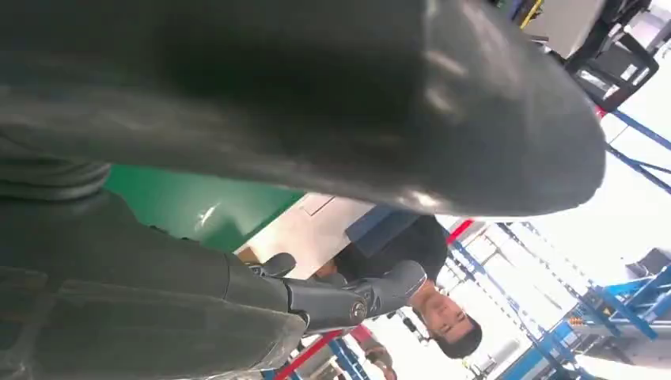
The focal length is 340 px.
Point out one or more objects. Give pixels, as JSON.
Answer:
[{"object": "person", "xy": [445, 313]}]

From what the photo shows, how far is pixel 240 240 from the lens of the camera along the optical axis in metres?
0.715

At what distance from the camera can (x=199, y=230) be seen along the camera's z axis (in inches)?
23.85
